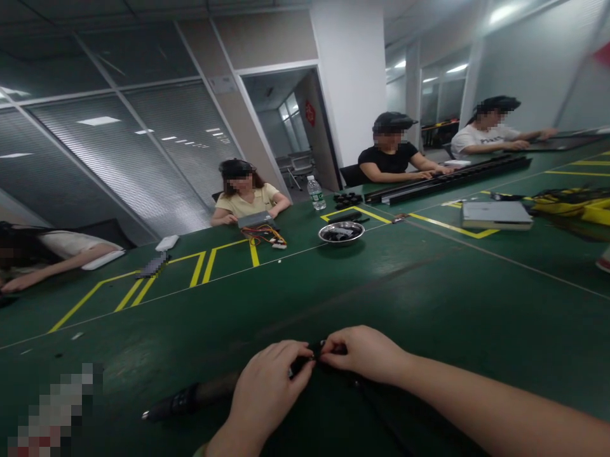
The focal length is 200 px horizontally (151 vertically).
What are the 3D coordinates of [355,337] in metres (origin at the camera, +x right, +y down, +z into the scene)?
(0.078, 0.226, 0.304)

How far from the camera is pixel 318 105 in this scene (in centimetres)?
250.2

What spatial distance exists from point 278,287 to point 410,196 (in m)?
0.782

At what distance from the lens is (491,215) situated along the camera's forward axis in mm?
581

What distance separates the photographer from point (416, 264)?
0.504 metres

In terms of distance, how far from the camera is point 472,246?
0.521 metres

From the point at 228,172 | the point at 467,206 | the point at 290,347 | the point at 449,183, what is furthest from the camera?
the point at 228,172

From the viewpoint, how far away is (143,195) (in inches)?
133.06

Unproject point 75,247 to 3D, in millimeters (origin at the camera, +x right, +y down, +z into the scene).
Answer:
(-1245, 140, 1112)

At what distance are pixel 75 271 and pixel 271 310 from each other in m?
1.202

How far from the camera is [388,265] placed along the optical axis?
527mm

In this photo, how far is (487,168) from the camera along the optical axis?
94.6 cm

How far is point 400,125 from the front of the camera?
3.543 feet

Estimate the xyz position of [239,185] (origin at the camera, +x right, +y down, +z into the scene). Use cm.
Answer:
(-41.7, -36.6, 127.0)

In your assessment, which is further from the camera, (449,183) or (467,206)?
(449,183)

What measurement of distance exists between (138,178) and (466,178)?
445.1 cm

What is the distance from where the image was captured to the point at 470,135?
1.517 meters

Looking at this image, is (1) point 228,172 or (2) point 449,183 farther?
(1) point 228,172

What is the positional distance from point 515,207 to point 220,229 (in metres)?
1.316

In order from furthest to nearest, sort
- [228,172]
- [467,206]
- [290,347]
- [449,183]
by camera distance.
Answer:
[228,172] → [449,183] → [467,206] → [290,347]

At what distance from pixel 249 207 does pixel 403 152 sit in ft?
3.890

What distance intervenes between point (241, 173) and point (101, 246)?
0.946m

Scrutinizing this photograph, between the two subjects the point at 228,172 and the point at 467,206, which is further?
the point at 228,172
